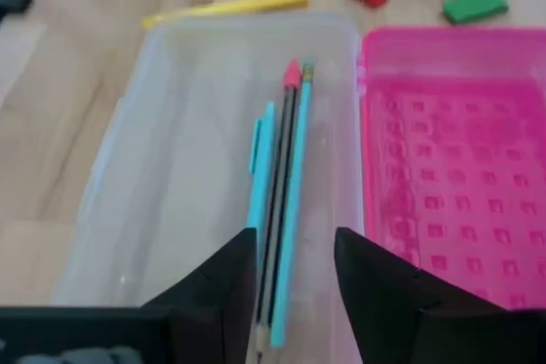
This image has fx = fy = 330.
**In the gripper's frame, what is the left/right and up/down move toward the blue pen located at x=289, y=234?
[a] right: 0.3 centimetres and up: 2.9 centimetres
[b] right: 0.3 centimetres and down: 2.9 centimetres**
b

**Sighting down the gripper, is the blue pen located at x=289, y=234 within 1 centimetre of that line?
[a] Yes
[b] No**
b

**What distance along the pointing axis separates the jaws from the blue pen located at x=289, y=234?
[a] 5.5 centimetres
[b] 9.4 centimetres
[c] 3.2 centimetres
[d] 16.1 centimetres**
a

